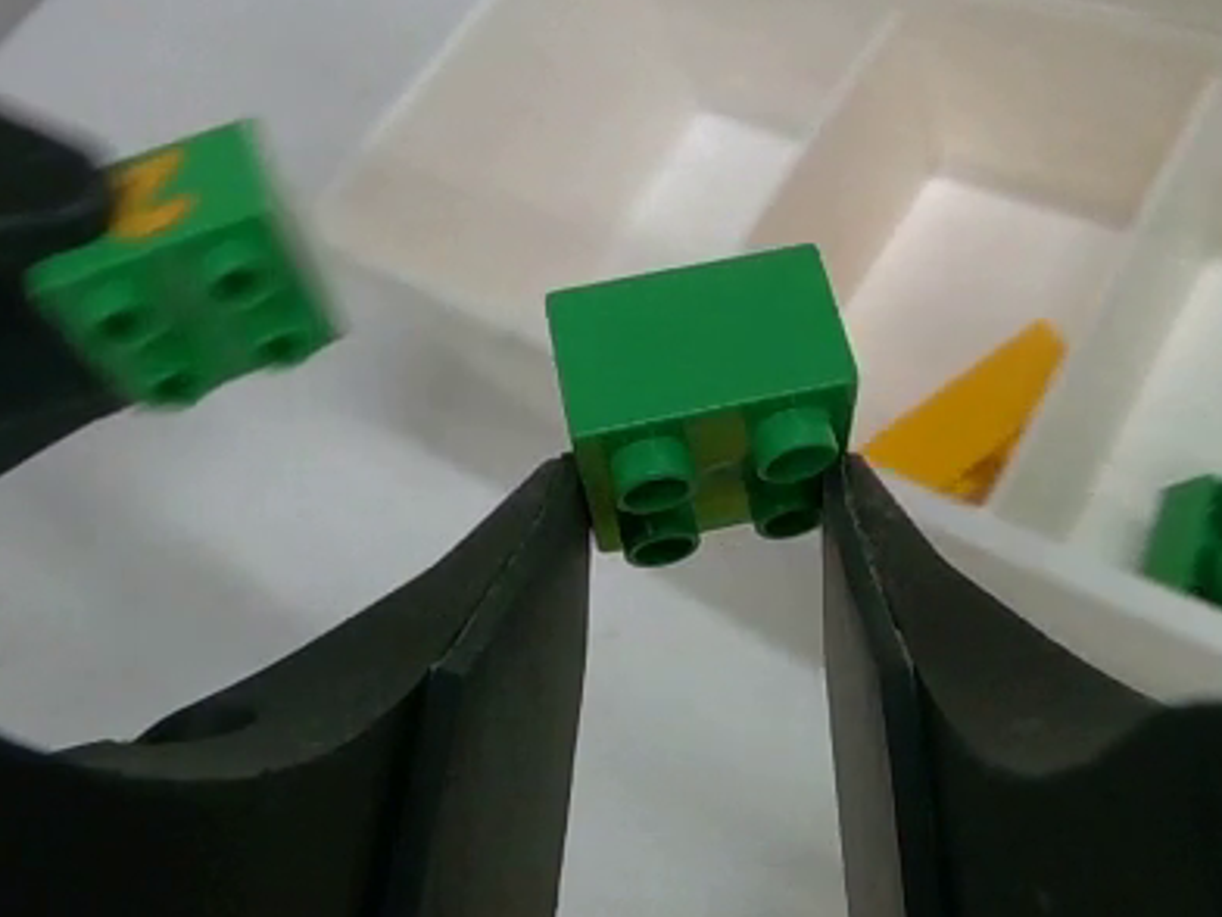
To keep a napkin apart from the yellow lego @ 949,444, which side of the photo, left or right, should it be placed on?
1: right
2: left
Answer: 2
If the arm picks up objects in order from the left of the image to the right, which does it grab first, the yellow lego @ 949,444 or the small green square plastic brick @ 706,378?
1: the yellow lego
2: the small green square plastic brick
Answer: 2
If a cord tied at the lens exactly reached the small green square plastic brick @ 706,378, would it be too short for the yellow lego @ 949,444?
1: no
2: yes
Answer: 2
